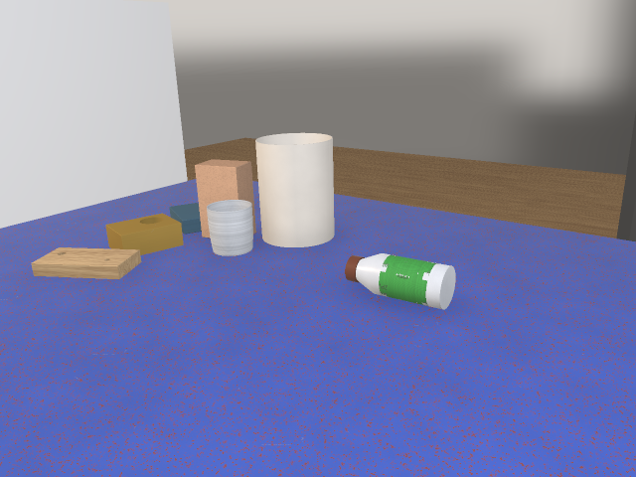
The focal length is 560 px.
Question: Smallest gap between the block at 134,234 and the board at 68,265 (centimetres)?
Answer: 0.8

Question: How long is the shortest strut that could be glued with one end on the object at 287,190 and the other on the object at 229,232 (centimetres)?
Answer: 2.0

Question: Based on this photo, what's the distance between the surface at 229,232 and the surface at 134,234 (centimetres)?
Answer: 13.2

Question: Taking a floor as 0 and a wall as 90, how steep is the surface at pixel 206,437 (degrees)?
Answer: 0

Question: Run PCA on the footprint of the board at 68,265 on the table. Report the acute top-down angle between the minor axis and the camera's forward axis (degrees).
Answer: 10

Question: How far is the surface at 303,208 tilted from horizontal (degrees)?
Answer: 90

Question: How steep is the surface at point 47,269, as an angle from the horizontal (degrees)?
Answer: 90

